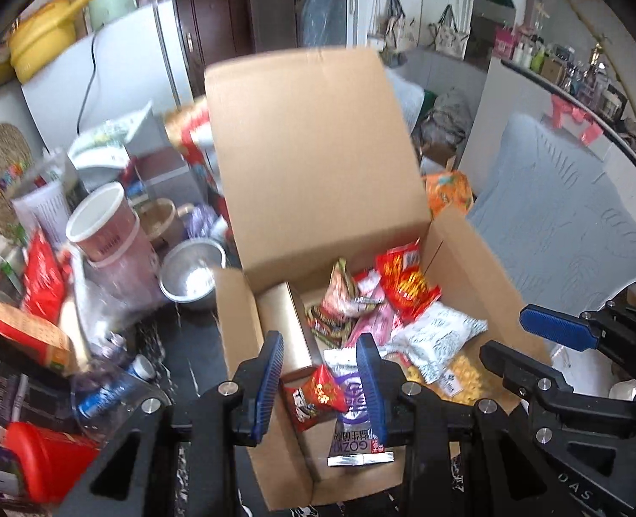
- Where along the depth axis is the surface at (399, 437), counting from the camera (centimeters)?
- I'd estimate 6cm.
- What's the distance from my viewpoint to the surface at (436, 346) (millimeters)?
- The camera is 229mm from the surface at (436, 346).
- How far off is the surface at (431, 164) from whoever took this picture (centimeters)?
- It's about 133cm away.
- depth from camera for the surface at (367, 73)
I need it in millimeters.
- 266mm from the camera.
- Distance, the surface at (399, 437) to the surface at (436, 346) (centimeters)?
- My estimate is 20cm.
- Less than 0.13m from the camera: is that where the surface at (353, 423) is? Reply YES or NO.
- NO.
